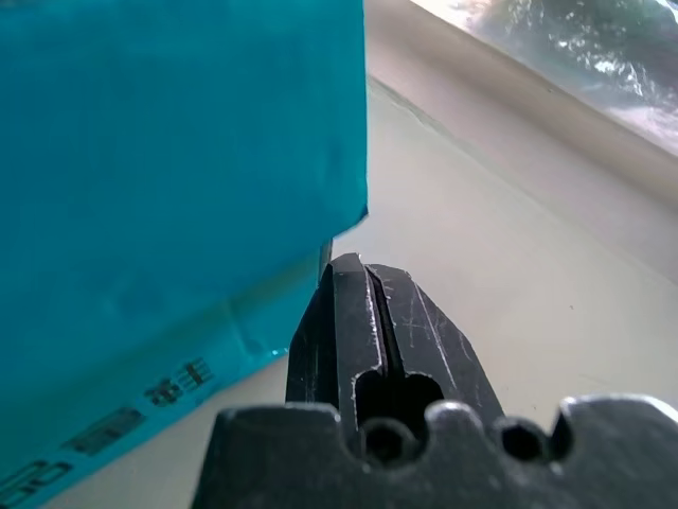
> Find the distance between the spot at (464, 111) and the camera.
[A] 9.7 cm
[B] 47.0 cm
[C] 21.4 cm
C
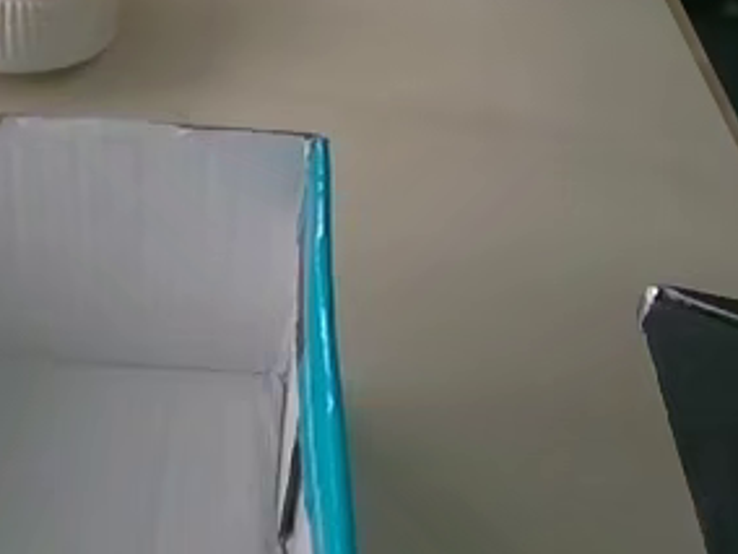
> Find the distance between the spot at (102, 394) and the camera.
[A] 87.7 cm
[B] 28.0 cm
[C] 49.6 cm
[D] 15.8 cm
B
